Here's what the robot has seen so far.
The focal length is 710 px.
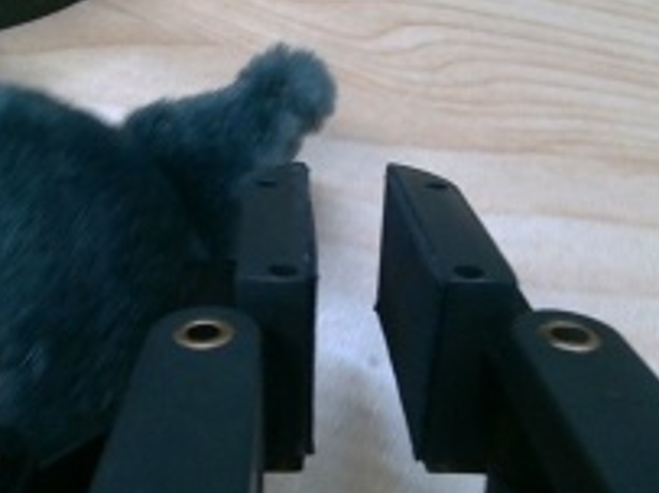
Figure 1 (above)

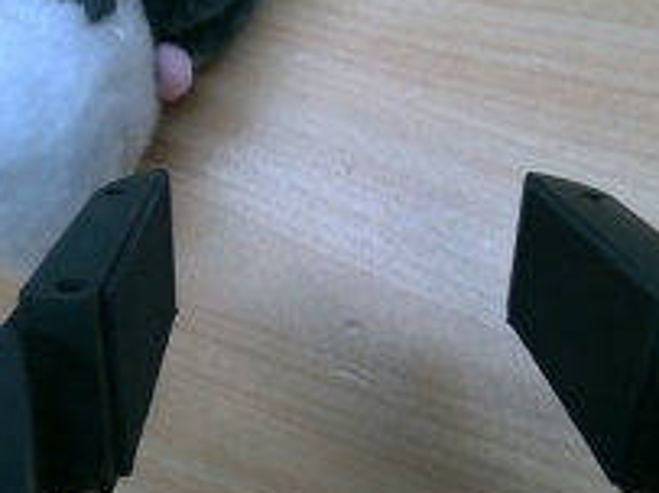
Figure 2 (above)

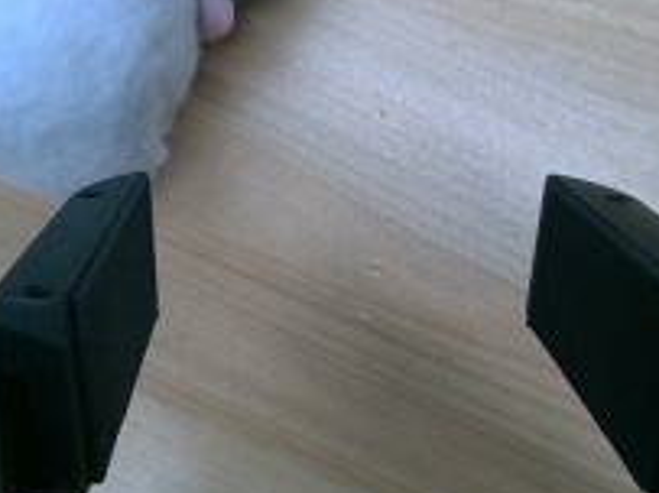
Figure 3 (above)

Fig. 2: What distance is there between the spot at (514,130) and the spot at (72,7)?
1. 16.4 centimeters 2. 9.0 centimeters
2.
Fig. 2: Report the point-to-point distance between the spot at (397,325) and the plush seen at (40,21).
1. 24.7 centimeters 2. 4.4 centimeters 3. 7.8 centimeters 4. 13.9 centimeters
3.
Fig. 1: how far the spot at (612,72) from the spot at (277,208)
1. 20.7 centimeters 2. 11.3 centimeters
2.
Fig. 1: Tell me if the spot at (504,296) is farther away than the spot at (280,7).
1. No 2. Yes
1.
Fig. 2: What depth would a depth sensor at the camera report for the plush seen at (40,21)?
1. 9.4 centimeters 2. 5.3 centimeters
1.
